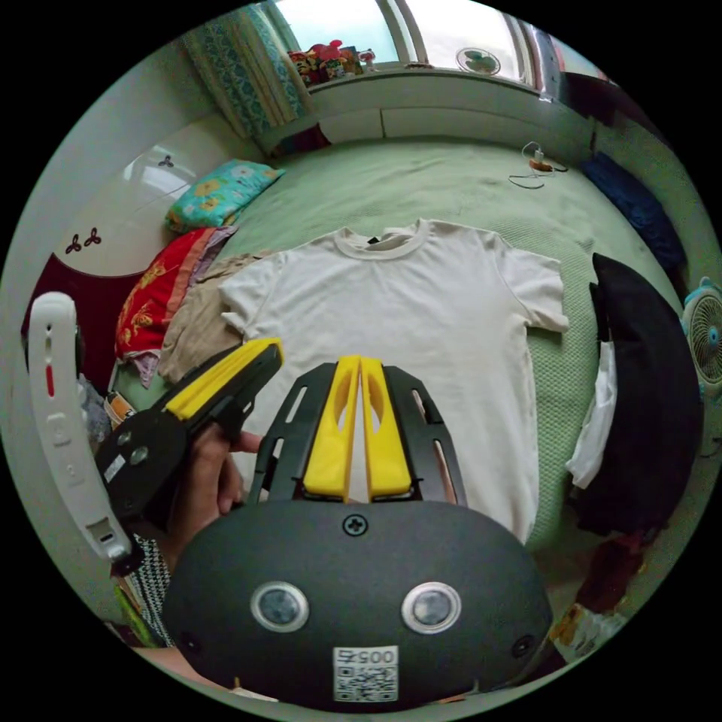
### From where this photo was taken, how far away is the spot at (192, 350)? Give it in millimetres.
405

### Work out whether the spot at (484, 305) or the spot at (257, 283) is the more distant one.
spot at (257, 283)

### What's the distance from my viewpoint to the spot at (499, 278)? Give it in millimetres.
320

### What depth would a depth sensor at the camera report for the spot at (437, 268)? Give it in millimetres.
359

